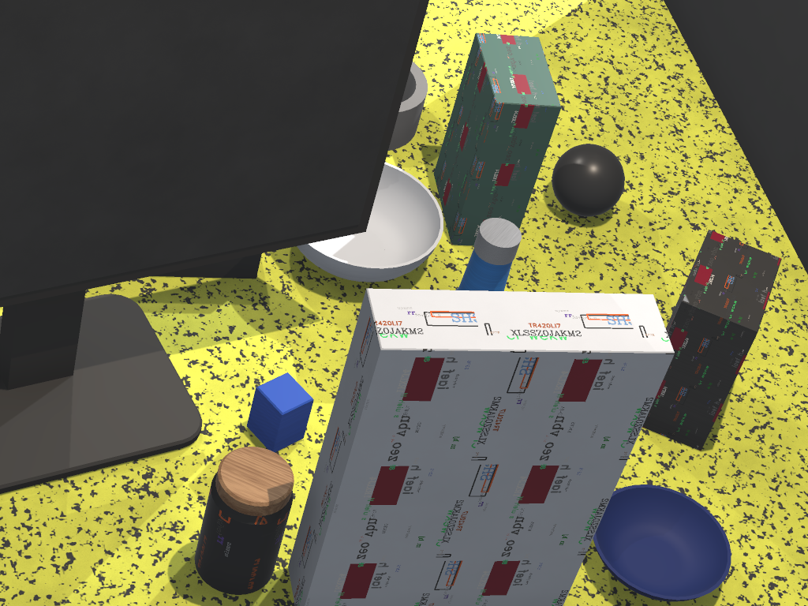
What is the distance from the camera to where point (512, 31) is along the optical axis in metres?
2.104

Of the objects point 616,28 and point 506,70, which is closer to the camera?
point 506,70

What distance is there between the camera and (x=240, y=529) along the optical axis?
4.813ft

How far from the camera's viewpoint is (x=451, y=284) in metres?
1.816

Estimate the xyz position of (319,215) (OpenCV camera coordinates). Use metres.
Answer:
(-0.067, -0.069, 1.619)

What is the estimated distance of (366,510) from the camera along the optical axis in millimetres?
1431

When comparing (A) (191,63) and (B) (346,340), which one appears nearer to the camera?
(A) (191,63)

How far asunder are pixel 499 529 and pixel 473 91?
47.9 centimetres

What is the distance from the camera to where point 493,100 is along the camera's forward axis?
174.3 centimetres

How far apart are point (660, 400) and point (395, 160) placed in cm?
37.1

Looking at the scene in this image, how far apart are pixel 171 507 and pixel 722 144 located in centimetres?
75.4

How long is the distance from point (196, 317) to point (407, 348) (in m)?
0.442

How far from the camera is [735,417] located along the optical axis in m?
1.773

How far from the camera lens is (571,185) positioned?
6.160ft

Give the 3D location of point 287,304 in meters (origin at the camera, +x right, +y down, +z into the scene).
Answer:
(-0.100, 0.001, 1.755)

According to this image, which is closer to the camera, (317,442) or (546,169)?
(317,442)

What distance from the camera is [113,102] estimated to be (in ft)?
4.667
